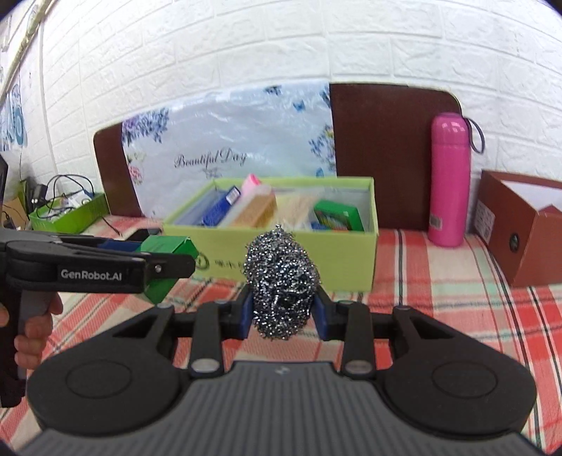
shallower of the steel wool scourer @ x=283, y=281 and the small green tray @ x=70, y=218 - the steel wool scourer
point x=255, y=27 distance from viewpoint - 35.2 centimeters
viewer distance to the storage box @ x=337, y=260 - 27.7 centimeters
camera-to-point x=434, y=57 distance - 29.2 centimeters
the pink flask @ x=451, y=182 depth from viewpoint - 30.7 centimeters
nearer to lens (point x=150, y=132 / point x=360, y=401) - point x=360, y=401
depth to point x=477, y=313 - 22.6 centimeters
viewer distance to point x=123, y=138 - 51.3 centimeters
